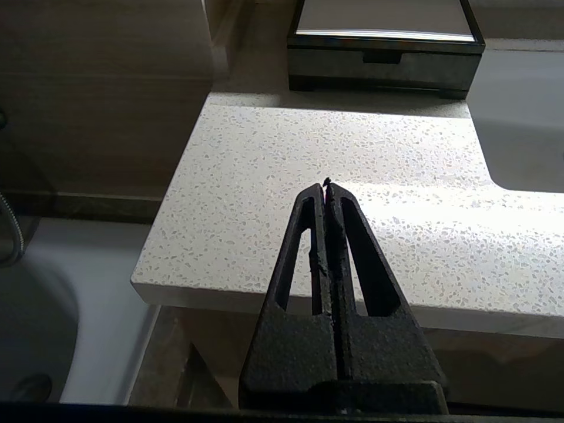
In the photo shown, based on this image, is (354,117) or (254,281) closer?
(254,281)

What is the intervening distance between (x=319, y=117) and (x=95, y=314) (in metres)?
0.437

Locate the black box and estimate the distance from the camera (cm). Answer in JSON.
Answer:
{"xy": [383, 49], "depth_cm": 42.2}

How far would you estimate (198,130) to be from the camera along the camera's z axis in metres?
0.443

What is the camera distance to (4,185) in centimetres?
73.1

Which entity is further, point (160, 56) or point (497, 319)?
point (160, 56)

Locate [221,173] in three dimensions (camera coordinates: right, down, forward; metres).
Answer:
(-0.063, -0.040, 0.398)

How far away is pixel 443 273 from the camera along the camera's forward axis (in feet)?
0.996

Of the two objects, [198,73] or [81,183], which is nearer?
[198,73]

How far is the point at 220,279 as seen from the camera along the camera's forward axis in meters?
0.318

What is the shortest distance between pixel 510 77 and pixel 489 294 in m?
0.434

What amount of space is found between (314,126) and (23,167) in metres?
0.553

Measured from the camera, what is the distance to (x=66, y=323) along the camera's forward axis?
25.01 inches

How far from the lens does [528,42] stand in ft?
1.758

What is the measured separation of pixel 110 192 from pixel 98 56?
0.279 metres

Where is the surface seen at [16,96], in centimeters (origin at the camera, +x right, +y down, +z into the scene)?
(-38.4, -16.7, 56.1)

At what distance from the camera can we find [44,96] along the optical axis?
557mm

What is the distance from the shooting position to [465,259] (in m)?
0.310
